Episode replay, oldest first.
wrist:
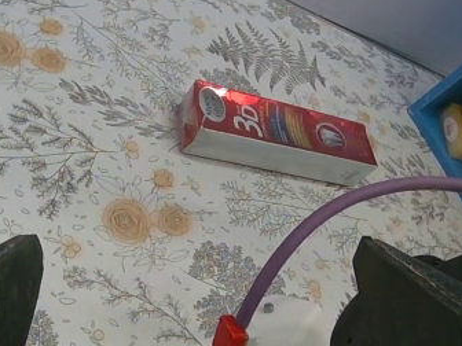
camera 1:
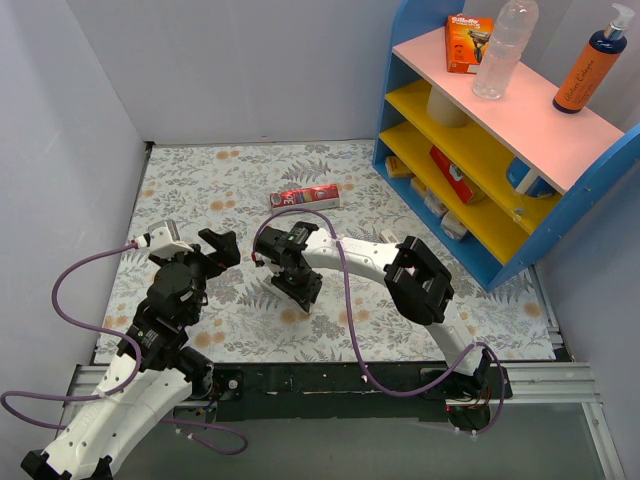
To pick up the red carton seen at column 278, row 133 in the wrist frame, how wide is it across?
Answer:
approximately 6.6 cm
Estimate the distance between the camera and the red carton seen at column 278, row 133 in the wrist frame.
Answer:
approximately 49.9 cm
